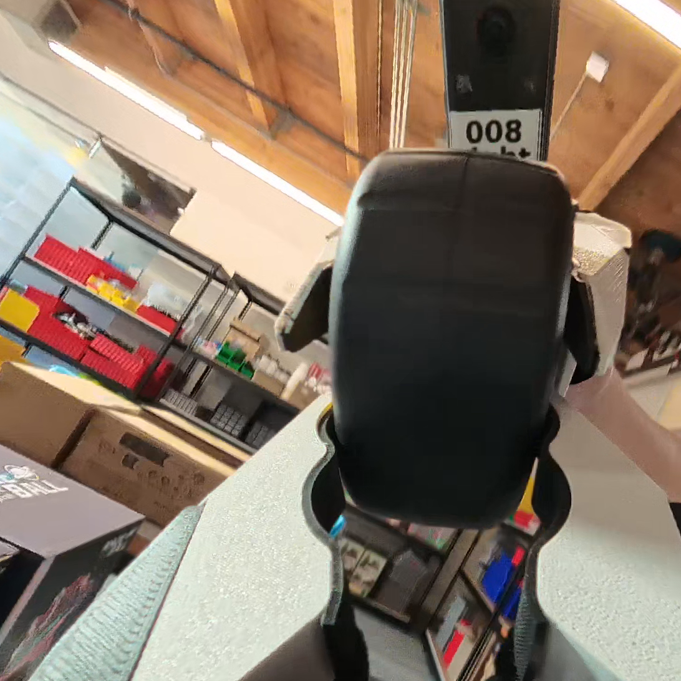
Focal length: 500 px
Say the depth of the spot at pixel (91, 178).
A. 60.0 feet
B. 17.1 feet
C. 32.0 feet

B

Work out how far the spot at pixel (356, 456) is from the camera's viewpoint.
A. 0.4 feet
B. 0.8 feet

A

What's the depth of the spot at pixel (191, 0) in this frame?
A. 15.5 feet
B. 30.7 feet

A

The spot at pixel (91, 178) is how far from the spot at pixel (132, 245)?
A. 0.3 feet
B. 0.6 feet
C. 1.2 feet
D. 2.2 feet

D

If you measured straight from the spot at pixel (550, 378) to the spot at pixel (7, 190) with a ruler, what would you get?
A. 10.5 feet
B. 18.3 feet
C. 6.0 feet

B

